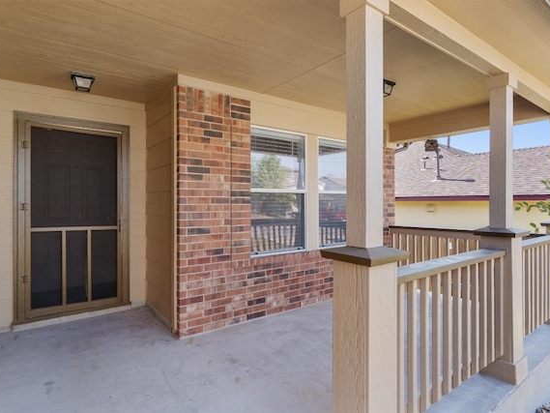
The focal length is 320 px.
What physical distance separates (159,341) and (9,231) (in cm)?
194

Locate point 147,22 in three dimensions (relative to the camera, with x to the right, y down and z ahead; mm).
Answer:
(-892, -1285, 2278)

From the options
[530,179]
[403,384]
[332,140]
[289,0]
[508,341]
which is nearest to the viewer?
[403,384]

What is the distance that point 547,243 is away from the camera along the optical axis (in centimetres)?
324

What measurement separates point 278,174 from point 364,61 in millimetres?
2526

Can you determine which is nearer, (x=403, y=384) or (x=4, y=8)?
(x=403, y=384)

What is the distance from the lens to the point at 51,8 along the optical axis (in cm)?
212

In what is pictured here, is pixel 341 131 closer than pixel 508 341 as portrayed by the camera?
No

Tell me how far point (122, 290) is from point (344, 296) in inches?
130

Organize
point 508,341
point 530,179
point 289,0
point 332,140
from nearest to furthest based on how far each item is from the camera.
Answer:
point 289,0 → point 508,341 → point 332,140 → point 530,179

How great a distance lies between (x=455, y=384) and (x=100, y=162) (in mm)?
4082

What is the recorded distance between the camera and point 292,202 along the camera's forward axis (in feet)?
13.7

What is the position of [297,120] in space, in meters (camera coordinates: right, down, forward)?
(0.29, -1.10, 4.14)

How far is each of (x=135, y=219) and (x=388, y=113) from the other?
3.72 m

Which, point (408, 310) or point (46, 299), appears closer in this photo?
point (408, 310)

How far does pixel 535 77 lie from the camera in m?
2.98

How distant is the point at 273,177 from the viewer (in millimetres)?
3993

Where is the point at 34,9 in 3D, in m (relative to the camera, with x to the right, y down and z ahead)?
(-1.56, -1.28, 2.13)

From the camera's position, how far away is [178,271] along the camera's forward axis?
321cm

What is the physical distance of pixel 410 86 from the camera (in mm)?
3523

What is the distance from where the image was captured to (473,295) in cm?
235

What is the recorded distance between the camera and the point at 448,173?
1175 cm

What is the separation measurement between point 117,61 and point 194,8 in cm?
115
